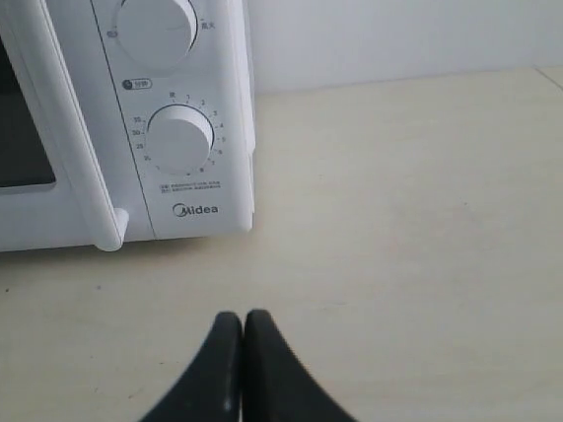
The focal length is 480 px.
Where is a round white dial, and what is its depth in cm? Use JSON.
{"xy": [156, 29], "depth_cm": 28.3}
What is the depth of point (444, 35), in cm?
62.2
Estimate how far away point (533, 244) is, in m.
0.380
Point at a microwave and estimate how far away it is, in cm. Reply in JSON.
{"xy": [93, 120], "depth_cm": 33.8}
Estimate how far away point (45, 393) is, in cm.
31.5
